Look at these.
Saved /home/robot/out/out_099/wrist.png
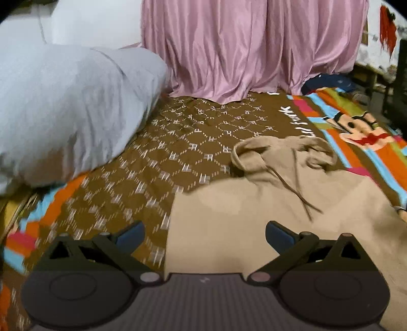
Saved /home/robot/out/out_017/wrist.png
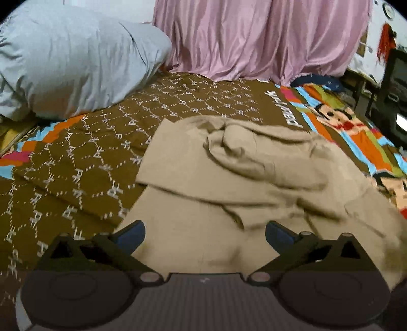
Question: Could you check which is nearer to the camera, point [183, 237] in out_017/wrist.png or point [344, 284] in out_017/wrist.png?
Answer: point [344, 284] in out_017/wrist.png

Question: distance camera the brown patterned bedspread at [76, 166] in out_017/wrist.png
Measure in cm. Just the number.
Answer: 34

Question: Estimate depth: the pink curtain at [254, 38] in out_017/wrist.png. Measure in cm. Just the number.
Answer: 99

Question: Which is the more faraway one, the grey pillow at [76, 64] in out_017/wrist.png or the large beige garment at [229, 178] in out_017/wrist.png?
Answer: grey pillow

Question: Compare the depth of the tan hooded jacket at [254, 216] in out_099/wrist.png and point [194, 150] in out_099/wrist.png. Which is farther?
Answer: point [194, 150] in out_099/wrist.png

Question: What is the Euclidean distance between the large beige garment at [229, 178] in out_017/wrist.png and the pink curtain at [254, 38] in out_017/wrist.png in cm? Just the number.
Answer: 116

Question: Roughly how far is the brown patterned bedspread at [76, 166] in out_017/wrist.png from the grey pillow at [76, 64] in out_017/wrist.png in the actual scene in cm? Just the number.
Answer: 38

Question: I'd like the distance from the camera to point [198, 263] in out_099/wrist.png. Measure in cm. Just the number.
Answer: 30

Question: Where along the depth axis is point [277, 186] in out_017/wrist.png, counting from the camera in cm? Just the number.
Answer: 32

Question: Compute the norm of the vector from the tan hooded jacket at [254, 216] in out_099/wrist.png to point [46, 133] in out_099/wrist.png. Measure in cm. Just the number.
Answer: 56

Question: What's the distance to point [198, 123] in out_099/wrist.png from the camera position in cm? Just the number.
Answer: 73

